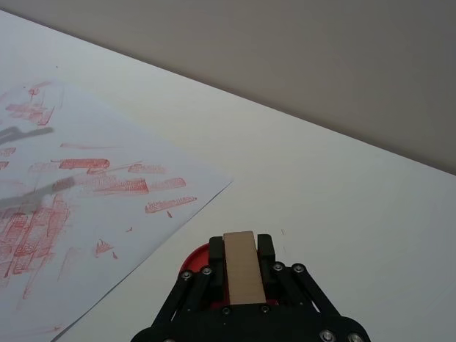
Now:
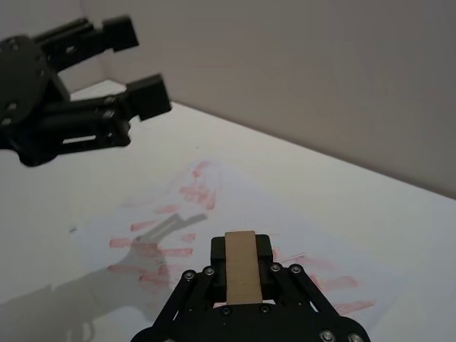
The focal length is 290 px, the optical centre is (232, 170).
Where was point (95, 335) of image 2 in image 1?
out of view
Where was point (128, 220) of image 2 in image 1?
out of view
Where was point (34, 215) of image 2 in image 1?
out of view
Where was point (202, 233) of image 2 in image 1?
[25, 147]
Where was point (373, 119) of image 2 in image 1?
[224, 43]
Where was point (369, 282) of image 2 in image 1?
[199, 184]
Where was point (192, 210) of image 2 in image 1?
[18, 126]
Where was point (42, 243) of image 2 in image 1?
out of view
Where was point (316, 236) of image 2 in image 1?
[157, 149]
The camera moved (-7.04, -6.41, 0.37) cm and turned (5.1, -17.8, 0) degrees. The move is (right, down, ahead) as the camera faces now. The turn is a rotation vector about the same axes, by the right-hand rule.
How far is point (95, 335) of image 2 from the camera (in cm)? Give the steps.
Same point in image 1: out of view, so can't triangulate
Depth by eye ~ 24.2 cm
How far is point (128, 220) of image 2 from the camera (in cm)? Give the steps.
Same point in image 1: out of view, so can't triangulate
Depth by eye ~ 34.2 cm
